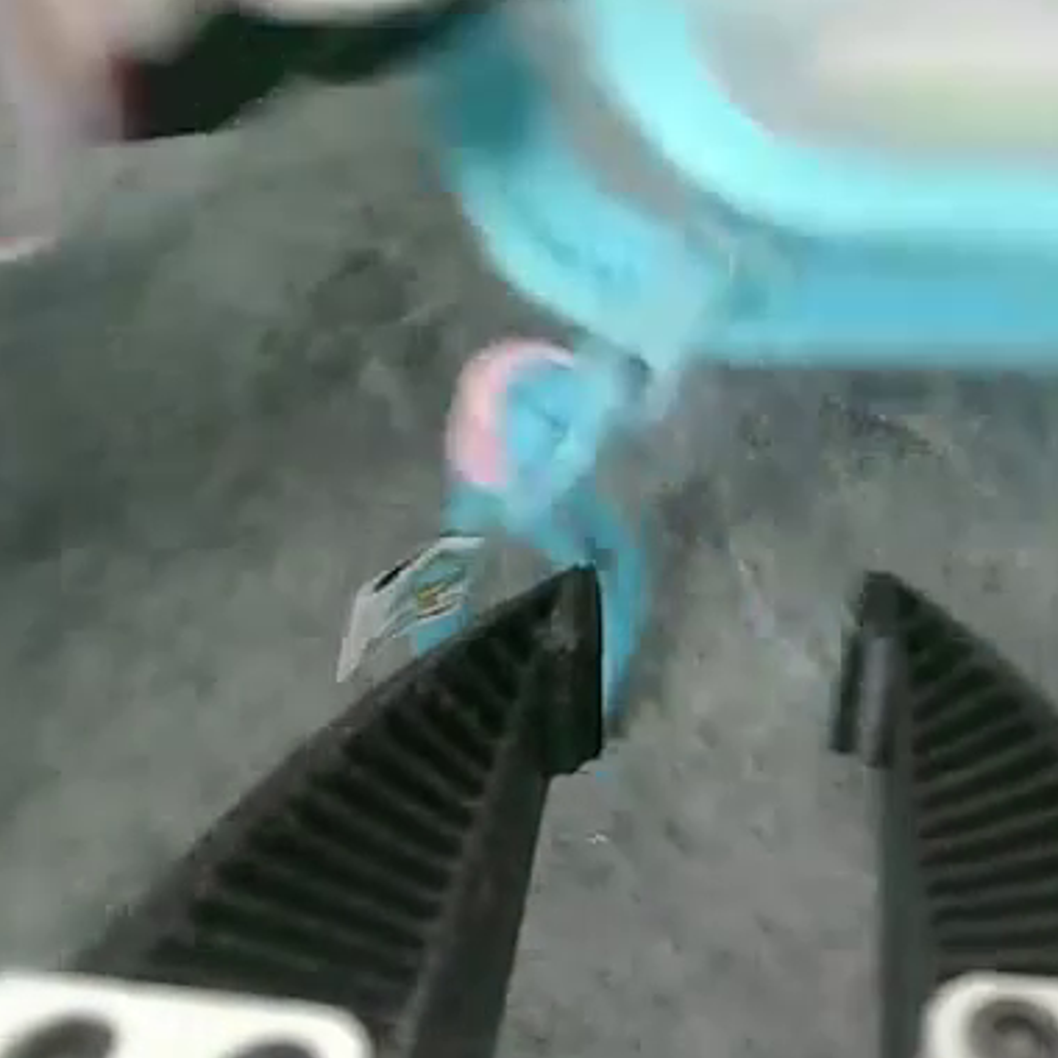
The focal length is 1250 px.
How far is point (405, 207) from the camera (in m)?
0.256
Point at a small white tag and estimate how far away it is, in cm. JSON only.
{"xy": [416, 597], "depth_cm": 24.7}
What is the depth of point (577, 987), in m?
0.243
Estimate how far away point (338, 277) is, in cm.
25.3
